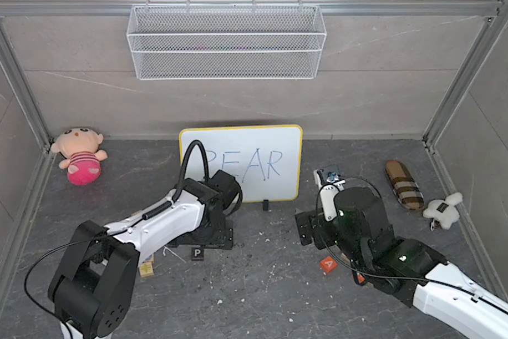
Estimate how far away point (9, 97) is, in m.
1.08
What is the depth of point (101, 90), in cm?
112.8
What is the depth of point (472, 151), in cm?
111.2
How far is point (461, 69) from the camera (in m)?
1.08
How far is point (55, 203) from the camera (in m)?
1.09
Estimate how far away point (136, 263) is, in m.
0.52
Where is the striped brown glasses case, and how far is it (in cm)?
(405, 189), 107.9 cm
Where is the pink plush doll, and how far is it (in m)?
(79, 148), 1.120 m
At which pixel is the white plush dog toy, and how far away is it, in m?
(443, 213), 1.027 m
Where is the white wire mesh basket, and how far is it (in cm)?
(158, 50), 95.6 cm
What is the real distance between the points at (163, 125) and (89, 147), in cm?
23.6
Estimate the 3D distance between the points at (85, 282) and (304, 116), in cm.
86.4
